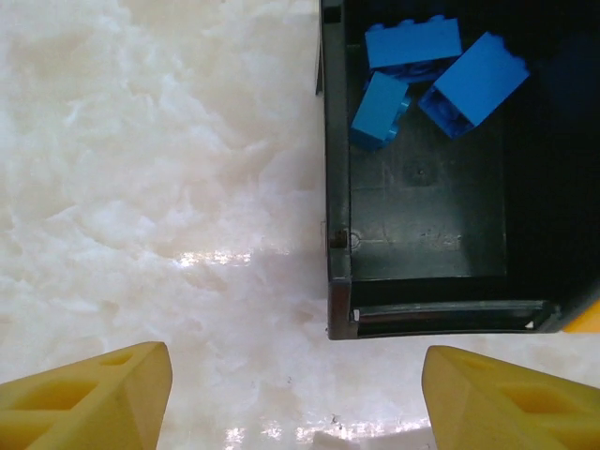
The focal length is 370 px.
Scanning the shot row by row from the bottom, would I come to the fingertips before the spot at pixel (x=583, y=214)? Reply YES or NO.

YES.

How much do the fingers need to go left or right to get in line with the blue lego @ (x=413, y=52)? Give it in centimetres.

Just about 6.0 centimetres right.

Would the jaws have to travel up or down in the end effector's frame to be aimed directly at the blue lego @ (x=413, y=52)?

For pointing at the blue lego @ (x=413, y=52), the required vertical shift in the gripper frame is up.

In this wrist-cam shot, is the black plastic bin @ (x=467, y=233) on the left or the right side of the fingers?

Right, as far as I can tell.

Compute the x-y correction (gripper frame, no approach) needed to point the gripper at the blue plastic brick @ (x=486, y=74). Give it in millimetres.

Move the gripper 97 millimetres right and 61 millimetres up.

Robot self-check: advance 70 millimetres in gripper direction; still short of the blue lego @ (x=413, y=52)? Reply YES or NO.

YES.

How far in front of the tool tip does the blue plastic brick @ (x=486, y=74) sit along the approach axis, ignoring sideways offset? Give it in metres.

0.134 metres in the pointing direction.

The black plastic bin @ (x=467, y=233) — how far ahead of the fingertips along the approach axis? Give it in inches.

About 5.0 inches along the axis.

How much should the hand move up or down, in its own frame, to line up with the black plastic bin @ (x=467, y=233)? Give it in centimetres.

The up/down offset of the black plastic bin @ (x=467, y=233) from the tool axis, in the end effector's frame, is 2.8 centimetres down.

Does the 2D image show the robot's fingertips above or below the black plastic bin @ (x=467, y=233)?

The robot's fingertips appear below the black plastic bin @ (x=467, y=233) in the 2D image.

